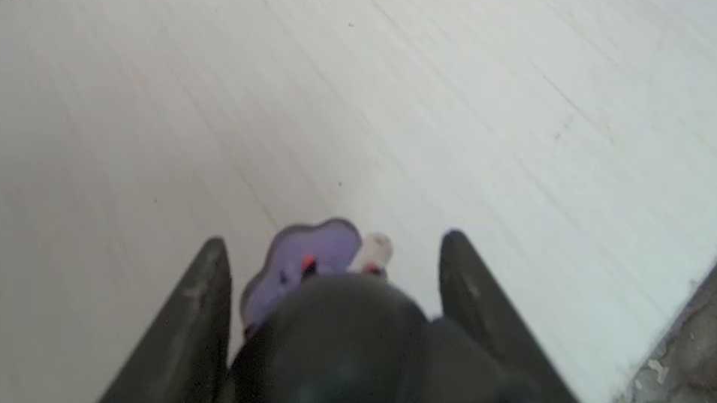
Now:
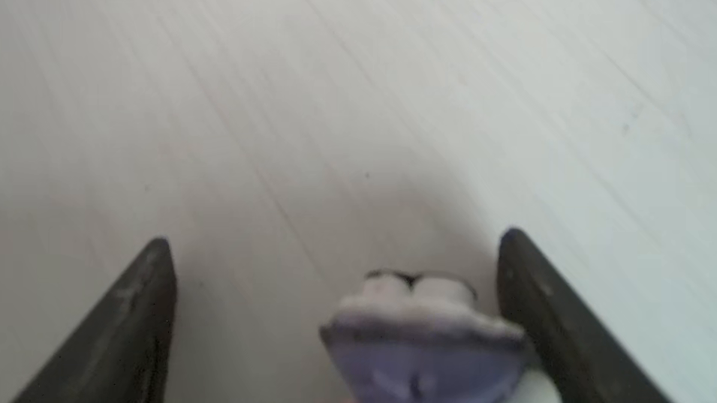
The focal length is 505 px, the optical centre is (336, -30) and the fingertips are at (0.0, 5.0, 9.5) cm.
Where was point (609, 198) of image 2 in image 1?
[541, 197]
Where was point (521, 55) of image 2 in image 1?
[470, 77]
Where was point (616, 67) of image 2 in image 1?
[550, 85]
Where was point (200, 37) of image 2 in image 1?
[198, 71]
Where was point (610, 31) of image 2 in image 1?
[546, 54]
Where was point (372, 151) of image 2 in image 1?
[344, 164]
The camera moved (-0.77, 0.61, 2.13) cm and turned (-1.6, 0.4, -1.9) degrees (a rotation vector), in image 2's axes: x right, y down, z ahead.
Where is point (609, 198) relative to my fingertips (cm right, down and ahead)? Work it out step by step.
Match in image 1: (541, 197)
Lens distortion: small
Without the rotation = (541, 197) rotated by (1.6, -0.4, 1.9) degrees = (527, 186)
Disparity in x = 527 - 609 = -82 px
Pixels from centre = 527 - 336 = 191 px
Depth = (focal length * move right - pixels from centre * move ahead) / disparity = (505 * (-0.77) - 191 * 2.13) / (-82) = (-388.85 - 406.83) / (-82) = -795.68 / (-82) = 9.7 cm
Right of the camera ≈ 5.3 cm
Down from the camera ≈ 4.1 cm
From the fingertips = (right, down, depth) - fingertips = (5.3, 4.1, 9.7) - (0.0, 5.0, 9.5) = (5.3, -0.9, 0.2) cm
Between the fingers? no
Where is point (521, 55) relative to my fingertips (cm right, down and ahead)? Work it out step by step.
Match in image 1: (470, 77)
Lens distortion: small
Without the rotation = (470, 77) rotated by (1.6, -0.4, 1.9) degrees = (462, 66)
Disparity in x = 462 - 521 = -59 px
Pixels from centre = 462 - 336 = 126 px
Depth = (focal length * move right - pixels from centre * move ahead) / disparity = (505 * (-0.77) - 126 * 2.13) / (-59) = (-388.85 - 268.38) / (-59) = -657.23 / (-59) = 11.1 cm
Right of the camera ≈ 4.1 cm
Down from the camera ≈ 1.7 cm
From the fingertips = (right, down, depth) - fingertips = (4.1, 1.7, 11.1) - (0.0, 5.0, 9.5) = (4.1, -3.3, 1.6) cm
Between the fingers? no
